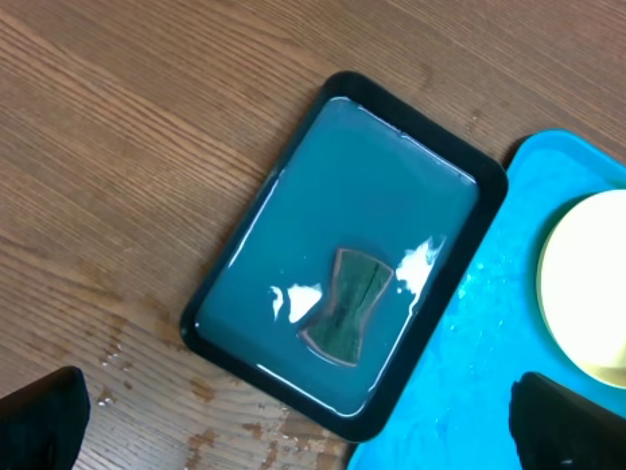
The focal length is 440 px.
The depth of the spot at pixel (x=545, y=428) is 8.5 centimetres.
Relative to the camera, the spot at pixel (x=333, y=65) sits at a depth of 41.8 centimetres.
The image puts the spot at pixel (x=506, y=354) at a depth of 41.2 centimetres.
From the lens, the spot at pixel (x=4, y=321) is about 35.3 centimetres away.
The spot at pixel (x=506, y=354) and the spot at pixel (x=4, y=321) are 44.3 centimetres apart.
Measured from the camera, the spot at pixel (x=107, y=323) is 36.4 centimetres away.
